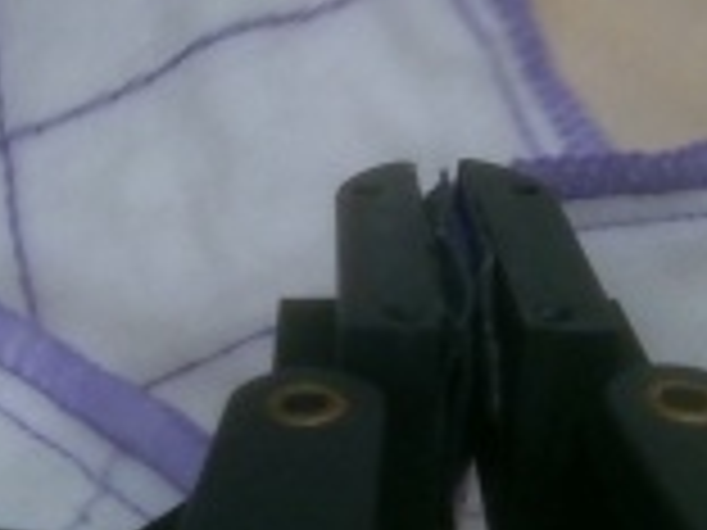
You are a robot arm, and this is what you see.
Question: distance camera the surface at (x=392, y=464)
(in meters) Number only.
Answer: 0.078

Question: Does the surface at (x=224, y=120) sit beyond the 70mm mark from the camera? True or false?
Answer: true

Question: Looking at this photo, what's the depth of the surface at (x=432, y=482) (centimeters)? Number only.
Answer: 7.9

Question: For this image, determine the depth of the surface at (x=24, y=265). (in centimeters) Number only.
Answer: 14.7

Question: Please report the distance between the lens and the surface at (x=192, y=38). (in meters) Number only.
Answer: 0.156

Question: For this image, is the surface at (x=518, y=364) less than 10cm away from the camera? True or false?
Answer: true

